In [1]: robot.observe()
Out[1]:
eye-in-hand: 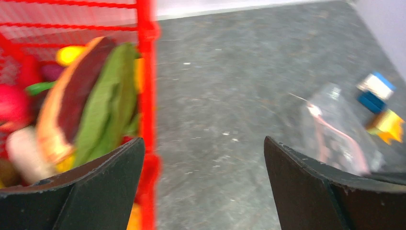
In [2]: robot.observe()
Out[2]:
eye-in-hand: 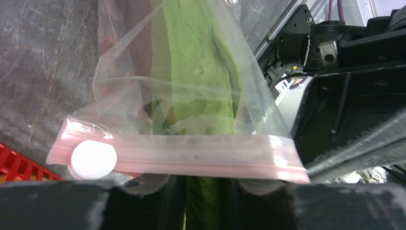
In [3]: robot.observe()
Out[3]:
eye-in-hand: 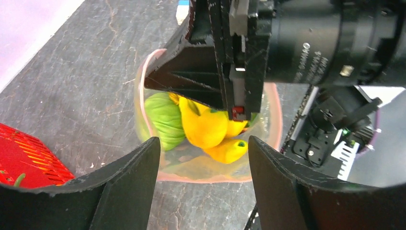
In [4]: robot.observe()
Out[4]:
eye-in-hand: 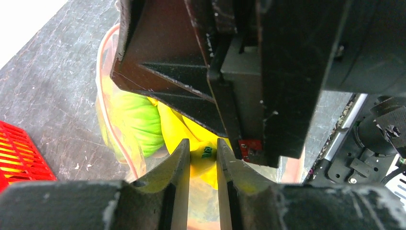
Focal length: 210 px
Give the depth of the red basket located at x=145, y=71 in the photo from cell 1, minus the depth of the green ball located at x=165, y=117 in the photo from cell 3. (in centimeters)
-11.0
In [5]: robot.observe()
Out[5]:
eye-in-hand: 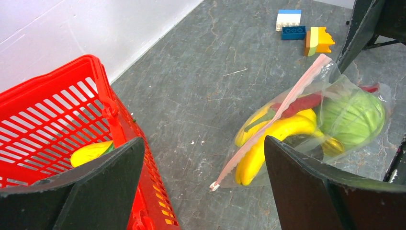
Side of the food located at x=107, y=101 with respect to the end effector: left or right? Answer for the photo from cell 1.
left
